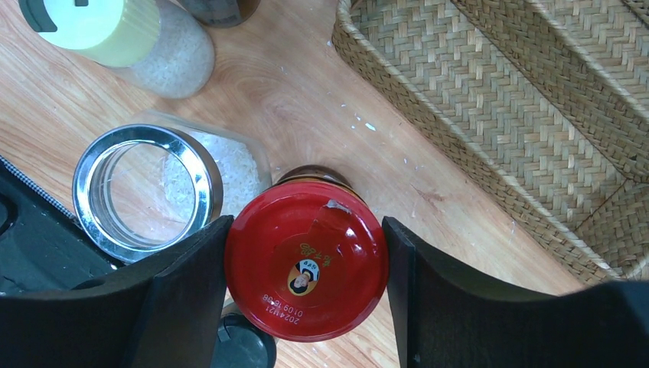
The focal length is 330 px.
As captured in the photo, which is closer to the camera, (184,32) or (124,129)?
(124,129)

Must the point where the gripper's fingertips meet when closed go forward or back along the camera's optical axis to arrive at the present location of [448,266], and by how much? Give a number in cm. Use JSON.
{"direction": "back", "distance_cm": 5.8}

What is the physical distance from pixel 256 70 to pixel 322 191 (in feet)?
0.534

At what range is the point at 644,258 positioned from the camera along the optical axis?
0.203 metres

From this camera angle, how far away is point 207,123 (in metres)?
0.255

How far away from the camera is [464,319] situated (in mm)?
61

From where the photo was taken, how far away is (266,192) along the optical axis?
12.6cm

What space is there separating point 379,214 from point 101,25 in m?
0.209

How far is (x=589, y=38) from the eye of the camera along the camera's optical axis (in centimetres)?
24.6

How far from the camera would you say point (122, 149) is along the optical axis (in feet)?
0.518

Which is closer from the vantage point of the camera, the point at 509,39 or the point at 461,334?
the point at 461,334

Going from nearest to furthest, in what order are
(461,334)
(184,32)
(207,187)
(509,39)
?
1. (461,334)
2. (207,187)
3. (184,32)
4. (509,39)

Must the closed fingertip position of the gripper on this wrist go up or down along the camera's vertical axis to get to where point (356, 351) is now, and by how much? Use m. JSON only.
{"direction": "down", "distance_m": 0.123}

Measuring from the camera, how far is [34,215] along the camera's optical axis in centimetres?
26.4

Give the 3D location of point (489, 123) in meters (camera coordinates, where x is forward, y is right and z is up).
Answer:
(0.253, 0.130, 0.045)

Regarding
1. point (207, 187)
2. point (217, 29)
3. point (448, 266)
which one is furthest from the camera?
point (217, 29)

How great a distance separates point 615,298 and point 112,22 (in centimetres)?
18.6

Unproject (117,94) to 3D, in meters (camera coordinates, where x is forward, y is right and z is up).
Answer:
(0.253, -0.158, 0.068)

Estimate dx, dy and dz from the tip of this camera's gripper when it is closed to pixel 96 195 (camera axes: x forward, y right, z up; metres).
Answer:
(0.009, -0.104, 0.013)

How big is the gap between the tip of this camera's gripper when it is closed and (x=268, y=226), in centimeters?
2.9

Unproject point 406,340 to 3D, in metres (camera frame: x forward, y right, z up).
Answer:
(0.103, 0.027, -0.050)

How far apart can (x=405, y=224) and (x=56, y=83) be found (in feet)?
0.966

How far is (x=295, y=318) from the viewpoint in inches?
4.94

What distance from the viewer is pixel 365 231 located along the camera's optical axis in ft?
0.404

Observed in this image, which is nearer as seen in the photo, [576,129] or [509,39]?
[509,39]

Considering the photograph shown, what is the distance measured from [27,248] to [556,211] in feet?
1.410
